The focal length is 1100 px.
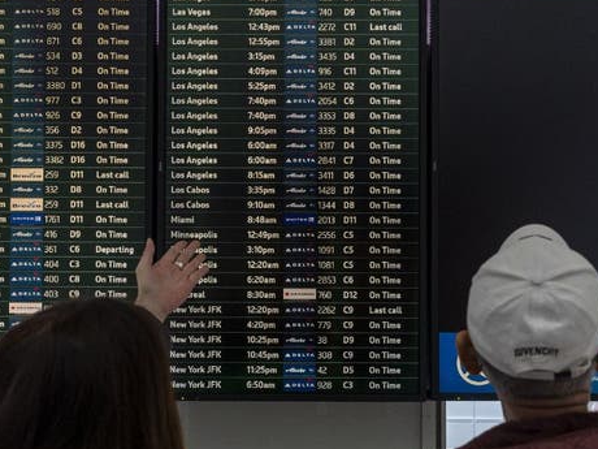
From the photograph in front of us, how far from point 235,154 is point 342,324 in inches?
23.2

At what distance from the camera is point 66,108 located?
325cm

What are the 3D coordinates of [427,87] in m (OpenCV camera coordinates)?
(0.38, -0.41, 3.30)

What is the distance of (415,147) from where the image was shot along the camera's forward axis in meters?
3.25

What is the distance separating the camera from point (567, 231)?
3235 mm

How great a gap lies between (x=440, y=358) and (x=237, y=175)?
80 centimetres

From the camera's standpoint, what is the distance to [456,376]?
3.22m

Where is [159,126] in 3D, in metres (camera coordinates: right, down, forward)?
(-0.41, -0.29, 3.24)

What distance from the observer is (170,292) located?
3.09 meters

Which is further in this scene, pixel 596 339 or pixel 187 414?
pixel 187 414

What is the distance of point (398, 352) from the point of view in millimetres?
3219

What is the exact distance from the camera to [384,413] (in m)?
3.46

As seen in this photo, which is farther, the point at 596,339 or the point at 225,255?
the point at 225,255

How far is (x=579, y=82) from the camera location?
3.28 meters

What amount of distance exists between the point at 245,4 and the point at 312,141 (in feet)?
1.50

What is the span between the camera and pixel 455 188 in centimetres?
324

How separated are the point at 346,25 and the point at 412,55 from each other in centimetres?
22

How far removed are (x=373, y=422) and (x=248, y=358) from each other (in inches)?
19.8

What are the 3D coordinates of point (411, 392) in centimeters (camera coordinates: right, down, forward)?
(33, 49, 322)

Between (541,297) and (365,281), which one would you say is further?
(365,281)

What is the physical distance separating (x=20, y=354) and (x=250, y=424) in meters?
1.91
